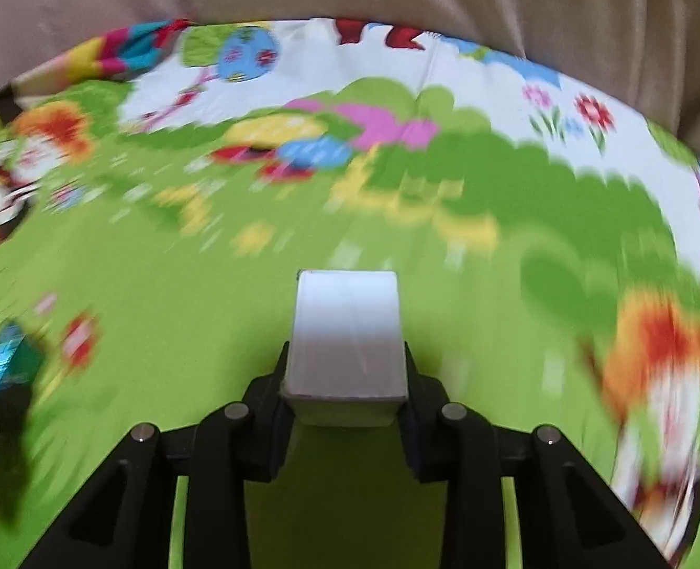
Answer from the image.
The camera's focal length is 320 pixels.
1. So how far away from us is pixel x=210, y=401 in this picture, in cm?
12.1 cm or so.
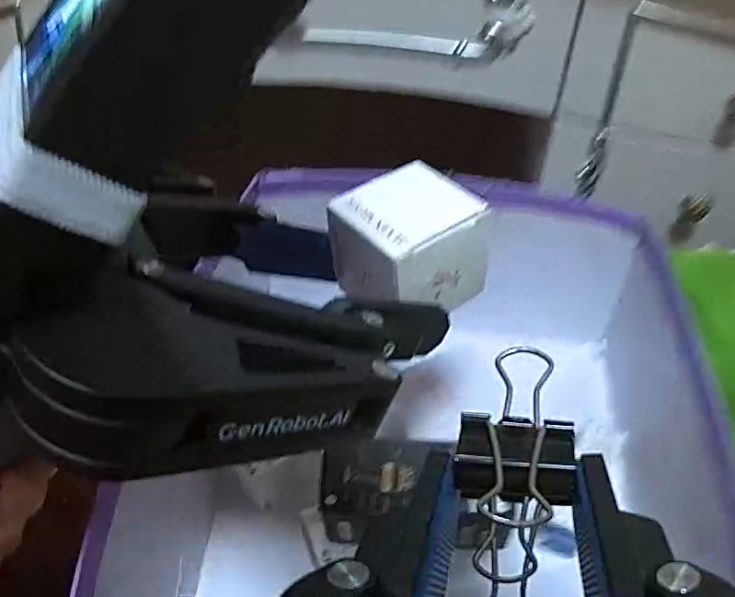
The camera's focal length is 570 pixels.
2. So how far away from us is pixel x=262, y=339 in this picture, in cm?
11.6 cm or so.
